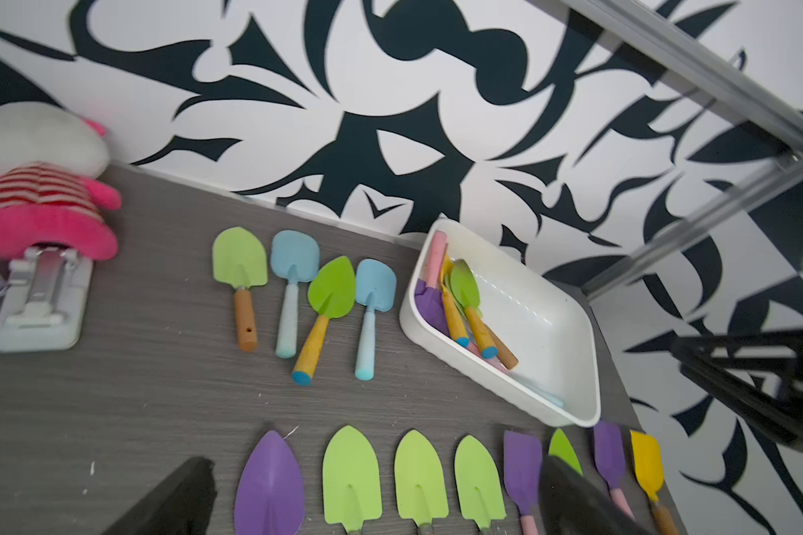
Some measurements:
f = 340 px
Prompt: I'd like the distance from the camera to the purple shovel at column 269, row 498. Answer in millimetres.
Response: 352 mm

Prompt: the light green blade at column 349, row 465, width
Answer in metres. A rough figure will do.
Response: 0.07 m

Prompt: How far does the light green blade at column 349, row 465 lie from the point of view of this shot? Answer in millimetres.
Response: 405 mm

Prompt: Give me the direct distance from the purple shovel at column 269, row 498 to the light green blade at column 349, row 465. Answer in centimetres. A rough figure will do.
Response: 10 cm

